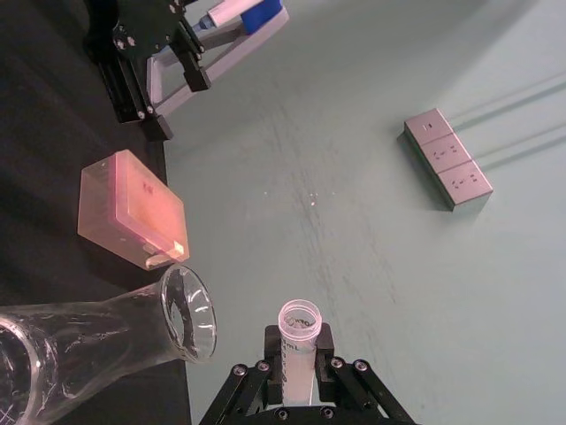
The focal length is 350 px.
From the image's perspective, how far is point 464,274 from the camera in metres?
0.716

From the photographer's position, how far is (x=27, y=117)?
315 millimetres

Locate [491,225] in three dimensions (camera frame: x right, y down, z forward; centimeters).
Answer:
(45.1, 2.6, 74.3)

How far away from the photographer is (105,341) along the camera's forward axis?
145 mm

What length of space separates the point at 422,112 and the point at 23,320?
3.112ft

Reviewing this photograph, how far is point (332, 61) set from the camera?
1069mm

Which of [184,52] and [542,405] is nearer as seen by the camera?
[184,52]

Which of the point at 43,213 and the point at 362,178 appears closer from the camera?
the point at 43,213

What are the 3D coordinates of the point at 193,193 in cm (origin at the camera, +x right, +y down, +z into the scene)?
(-25.1, -5.7, 99.1)

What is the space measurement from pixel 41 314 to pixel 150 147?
42.3 cm

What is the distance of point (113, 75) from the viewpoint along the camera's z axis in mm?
223

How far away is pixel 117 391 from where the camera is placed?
0.305 meters

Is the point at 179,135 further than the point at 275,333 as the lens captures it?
Yes

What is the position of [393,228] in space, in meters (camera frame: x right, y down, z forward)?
(0.258, 0.036, 0.797)

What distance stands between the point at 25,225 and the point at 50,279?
47 millimetres

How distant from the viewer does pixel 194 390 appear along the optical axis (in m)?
0.763

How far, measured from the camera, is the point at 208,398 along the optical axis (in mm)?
746

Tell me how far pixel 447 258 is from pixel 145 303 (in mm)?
727

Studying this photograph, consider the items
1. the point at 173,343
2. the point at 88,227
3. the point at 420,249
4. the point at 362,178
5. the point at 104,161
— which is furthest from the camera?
the point at 362,178

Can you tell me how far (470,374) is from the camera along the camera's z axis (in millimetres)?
636

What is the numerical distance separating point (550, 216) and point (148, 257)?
785 millimetres

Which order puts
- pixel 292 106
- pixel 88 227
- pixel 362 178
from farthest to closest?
1. pixel 292 106
2. pixel 362 178
3. pixel 88 227

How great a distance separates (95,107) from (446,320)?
2.309 feet
